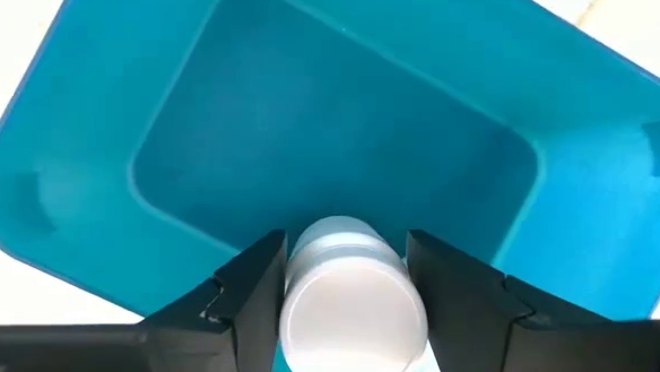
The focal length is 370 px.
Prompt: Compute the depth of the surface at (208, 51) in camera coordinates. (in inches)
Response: That's 6.1in.

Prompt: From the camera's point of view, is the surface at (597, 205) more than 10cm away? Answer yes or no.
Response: yes

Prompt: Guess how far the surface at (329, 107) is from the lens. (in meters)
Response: It's 0.162m away.

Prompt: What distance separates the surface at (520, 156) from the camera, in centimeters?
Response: Somewhere near 17.4cm.

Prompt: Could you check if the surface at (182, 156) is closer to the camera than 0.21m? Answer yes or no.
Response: yes

